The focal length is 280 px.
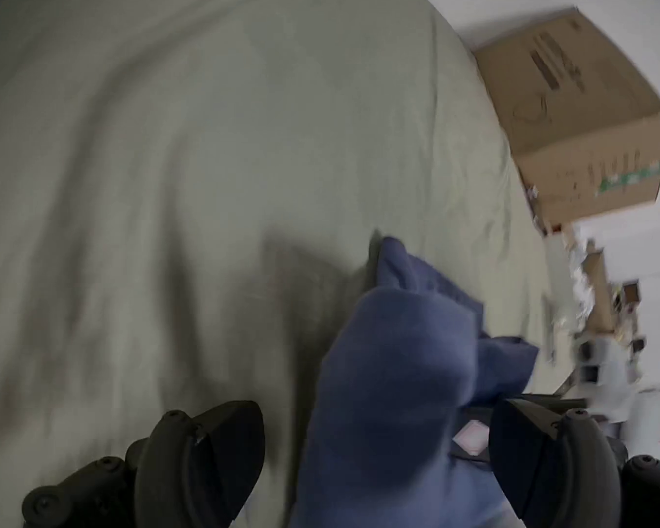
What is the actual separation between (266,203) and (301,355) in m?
0.069

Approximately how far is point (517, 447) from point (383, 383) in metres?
0.053

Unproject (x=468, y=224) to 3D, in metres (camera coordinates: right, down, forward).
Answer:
(0.142, -0.043, 0.261)

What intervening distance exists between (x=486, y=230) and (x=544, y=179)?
0.585 metres

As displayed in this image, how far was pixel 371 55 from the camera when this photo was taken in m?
0.220

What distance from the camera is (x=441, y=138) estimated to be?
26.9cm

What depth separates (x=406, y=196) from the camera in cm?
19.5

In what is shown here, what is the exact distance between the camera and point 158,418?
0.247 ft

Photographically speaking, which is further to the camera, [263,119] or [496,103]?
[496,103]

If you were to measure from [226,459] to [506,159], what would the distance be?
66.9 centimetres

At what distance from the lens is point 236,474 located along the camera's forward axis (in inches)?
2.88

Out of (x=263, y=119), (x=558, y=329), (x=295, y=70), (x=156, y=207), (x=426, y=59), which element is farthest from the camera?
(x=558, y=329)

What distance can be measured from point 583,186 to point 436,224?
0.811 meters

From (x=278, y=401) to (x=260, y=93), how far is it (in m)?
0.152

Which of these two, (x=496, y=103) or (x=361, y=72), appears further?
(x=496, y=103)

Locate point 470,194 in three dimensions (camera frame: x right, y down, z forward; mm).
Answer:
(158, -83, 285)

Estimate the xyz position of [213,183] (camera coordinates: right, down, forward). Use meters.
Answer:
(-0.050, -0.034, 0.109)

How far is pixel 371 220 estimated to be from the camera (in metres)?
0.165

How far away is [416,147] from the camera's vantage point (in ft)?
0.739

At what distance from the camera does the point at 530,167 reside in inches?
23.58

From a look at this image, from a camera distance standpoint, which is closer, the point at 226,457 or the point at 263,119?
the point at 226,457

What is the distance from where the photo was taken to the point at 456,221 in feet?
0.792

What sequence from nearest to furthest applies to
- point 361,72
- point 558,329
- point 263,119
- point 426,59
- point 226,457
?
1. point 226,457
2. point 263,119
3. point 361,72
4. point 426,59
5. point 558,329
